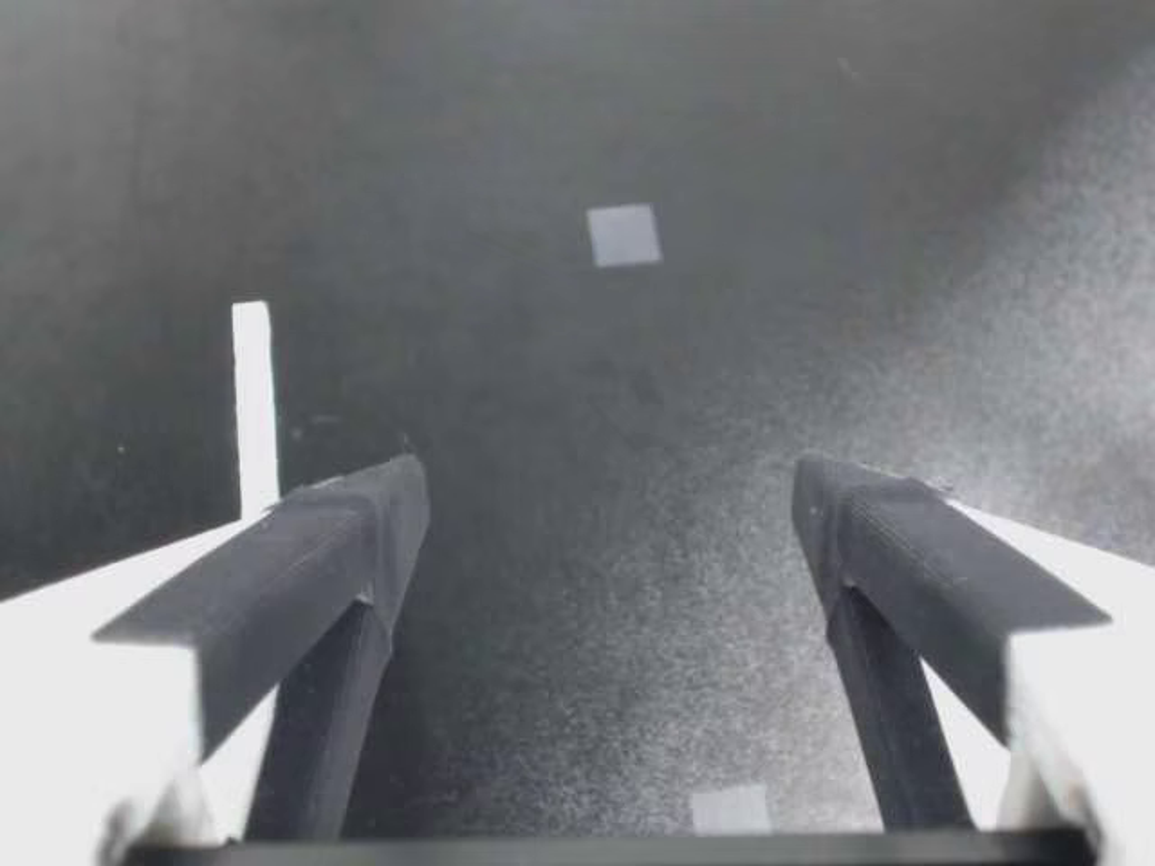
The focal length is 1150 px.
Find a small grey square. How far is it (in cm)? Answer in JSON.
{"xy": [621, 237], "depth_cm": 32.6}
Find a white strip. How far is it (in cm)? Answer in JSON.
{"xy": [251, 405], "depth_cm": 30.2}
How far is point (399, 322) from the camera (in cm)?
31.3
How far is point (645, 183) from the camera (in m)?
0.33
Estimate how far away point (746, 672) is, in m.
0.29
